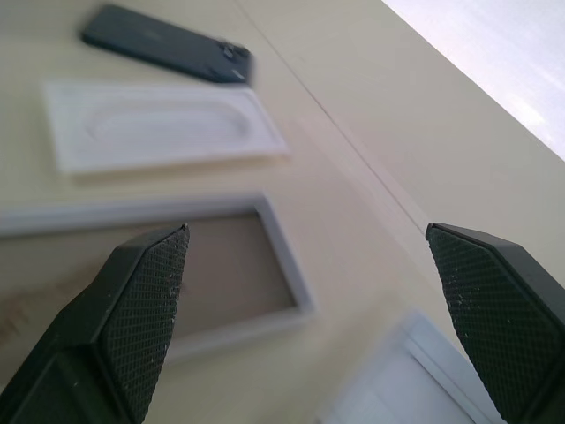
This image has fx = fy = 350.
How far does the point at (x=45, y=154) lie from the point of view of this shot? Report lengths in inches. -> About 8.9 in
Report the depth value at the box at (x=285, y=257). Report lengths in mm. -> About 232 mm
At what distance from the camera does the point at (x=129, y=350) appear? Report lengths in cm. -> About 6.4 cm
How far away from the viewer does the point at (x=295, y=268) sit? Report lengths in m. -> About 0.227 m
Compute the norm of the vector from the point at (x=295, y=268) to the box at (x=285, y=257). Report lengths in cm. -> About 1.0 cm
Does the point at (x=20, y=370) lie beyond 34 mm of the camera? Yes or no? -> Yes
